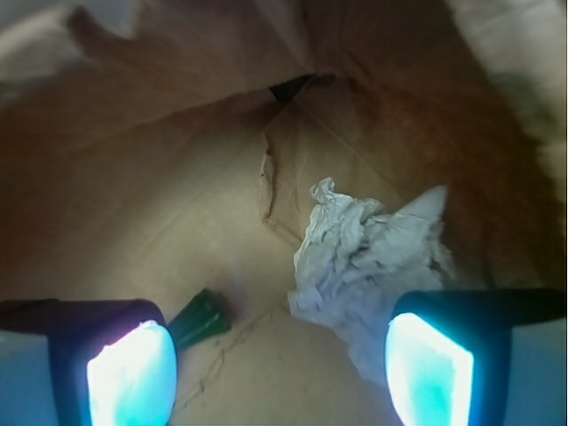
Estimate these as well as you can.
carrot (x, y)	carrot not found
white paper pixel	<367, 266>
